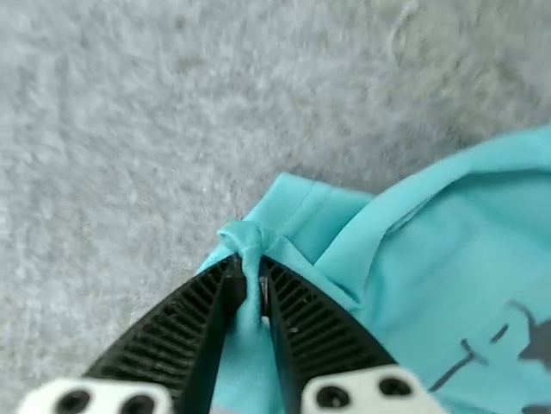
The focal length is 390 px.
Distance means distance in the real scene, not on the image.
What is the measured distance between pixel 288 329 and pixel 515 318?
0.323ft

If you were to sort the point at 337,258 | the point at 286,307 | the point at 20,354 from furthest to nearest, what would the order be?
the point at 20,354 → the point at 337,258 → the point at 286,307

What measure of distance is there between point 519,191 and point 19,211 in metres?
0.182

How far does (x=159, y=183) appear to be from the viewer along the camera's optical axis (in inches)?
5.80

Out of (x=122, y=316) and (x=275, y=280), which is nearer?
(x=275, y=280)

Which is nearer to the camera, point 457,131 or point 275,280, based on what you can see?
point 275,280

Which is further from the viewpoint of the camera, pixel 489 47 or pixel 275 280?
pixel 489 47

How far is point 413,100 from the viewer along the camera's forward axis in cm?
14.3

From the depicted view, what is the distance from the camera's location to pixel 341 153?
0.481ft

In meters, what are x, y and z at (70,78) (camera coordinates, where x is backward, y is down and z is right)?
(-0.139, -0.043, -0.069)

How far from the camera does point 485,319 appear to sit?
5.64 inches

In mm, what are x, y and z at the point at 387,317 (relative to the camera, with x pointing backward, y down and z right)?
(-144, 42, 45)

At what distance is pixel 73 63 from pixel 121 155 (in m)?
0.035

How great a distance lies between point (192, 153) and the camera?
0.477 ft

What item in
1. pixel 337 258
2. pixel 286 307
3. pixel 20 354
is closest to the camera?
pixel 286 307

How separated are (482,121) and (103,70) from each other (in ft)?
0.453

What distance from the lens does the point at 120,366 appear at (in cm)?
8.1

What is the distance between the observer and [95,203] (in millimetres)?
148

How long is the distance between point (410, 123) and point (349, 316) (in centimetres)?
8.1

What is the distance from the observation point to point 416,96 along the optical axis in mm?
143

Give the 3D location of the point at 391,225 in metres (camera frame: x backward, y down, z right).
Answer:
(-0.134, 0.008, 0.043)

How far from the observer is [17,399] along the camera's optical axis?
164 mm

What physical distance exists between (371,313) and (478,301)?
39mm
